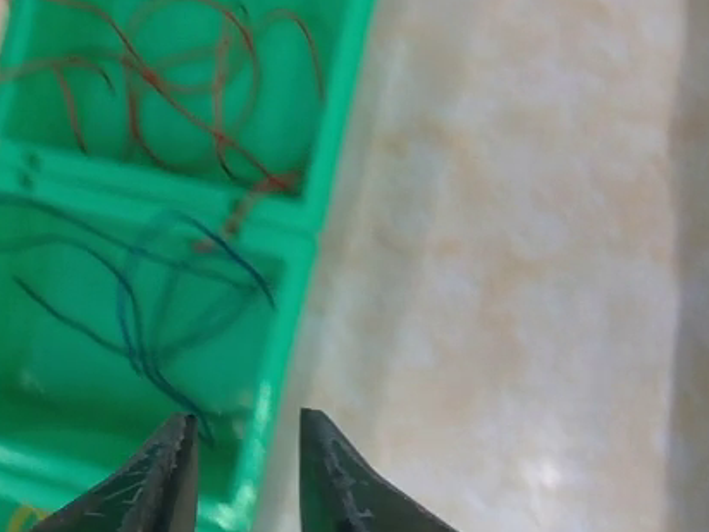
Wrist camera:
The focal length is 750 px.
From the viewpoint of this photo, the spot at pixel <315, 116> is 37.5 centimetres away.
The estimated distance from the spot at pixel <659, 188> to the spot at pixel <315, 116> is 16.8 centimetres.
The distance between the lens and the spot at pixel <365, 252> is 37.2 centimetres.
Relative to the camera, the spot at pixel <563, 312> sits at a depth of 36.9 centimetres.
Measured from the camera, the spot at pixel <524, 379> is 36.5 centimetres away.
